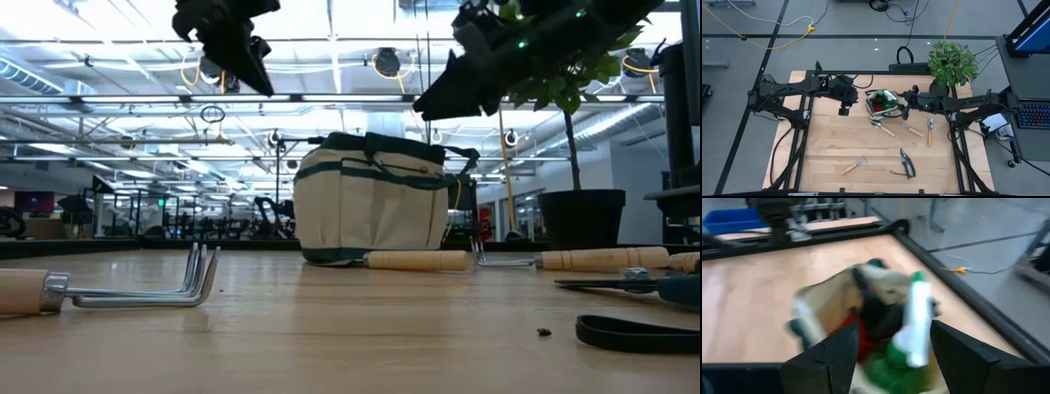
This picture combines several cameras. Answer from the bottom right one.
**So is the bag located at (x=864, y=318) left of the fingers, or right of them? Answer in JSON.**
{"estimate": "left"}

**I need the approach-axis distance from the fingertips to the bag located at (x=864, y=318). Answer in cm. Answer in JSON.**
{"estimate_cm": 10.9}

